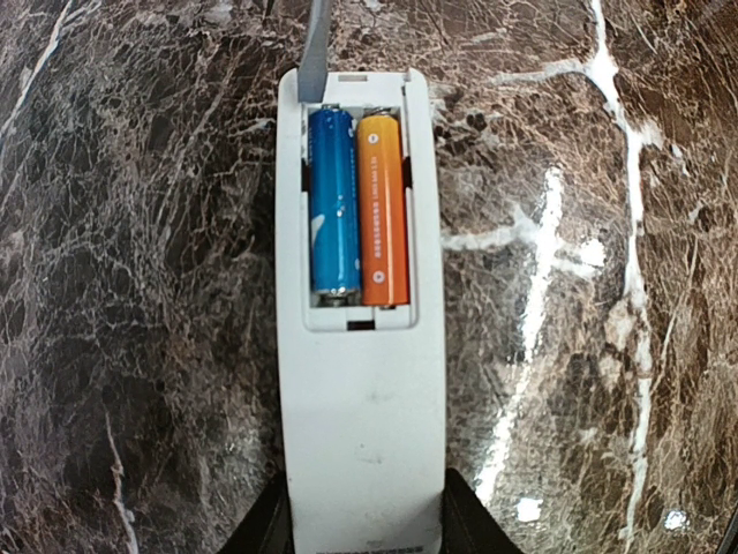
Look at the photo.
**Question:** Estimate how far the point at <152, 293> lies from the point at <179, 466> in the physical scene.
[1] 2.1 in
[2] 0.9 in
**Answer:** 1

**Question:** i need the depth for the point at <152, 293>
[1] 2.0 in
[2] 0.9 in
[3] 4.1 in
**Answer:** 3

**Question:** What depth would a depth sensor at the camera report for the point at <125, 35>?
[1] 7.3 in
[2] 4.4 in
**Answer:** 2

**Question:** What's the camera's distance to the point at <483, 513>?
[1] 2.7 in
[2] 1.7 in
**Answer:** 1

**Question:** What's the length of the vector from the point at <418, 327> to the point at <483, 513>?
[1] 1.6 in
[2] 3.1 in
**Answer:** 1

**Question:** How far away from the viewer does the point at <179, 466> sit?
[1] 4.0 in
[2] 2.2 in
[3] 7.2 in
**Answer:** 1

